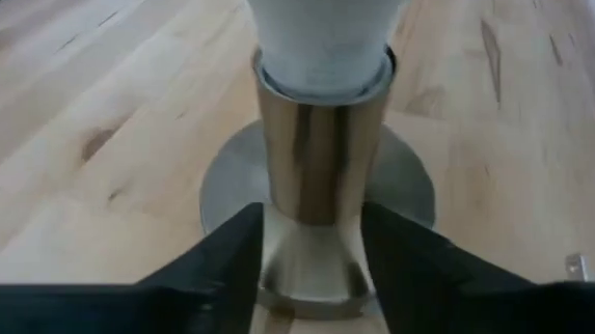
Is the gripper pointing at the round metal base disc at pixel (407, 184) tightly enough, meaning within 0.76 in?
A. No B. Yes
A.
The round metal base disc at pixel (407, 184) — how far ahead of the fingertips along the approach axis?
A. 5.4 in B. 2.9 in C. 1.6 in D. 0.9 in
C.
